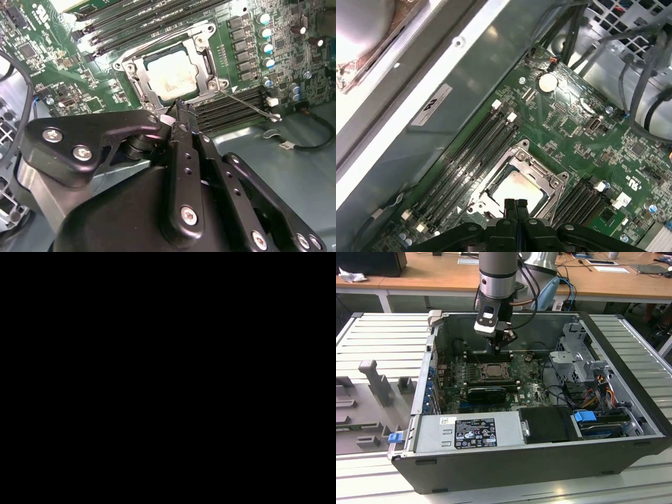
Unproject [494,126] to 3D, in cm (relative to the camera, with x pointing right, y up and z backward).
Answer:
(-0.9, 0.2, -22.7)

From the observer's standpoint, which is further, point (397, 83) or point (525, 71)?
point (525, 71)

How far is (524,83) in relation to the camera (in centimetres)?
23.1

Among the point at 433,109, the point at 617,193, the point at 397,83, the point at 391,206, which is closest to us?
the point at 397,83

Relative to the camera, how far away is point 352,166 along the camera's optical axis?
81mm

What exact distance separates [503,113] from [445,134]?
61mm

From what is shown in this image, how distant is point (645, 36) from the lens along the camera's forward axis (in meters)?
0.202

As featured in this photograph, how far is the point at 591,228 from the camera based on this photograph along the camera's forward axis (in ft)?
0.697

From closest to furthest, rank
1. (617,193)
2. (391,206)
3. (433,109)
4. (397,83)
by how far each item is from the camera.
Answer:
(397,83) < (433,109) < (391,206) < (617,193)

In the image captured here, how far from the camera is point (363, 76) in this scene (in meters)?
0.257

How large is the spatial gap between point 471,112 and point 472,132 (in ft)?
0.075

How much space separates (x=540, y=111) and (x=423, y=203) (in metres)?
0.163

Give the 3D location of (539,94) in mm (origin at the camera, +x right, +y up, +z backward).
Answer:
(40, 38, -230)

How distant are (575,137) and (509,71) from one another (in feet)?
0.339

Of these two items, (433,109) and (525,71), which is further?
(525,71)

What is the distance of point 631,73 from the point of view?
0.243m

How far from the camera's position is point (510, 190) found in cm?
22.0

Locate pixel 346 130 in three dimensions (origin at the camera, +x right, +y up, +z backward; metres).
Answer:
(-0.061, -0.001, -0.081)

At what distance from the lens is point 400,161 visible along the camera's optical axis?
0.145m

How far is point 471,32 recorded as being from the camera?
82mm

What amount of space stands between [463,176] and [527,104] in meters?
0.105

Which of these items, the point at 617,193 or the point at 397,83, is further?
the point at 617,193

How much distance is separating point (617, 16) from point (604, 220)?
0.206 metres
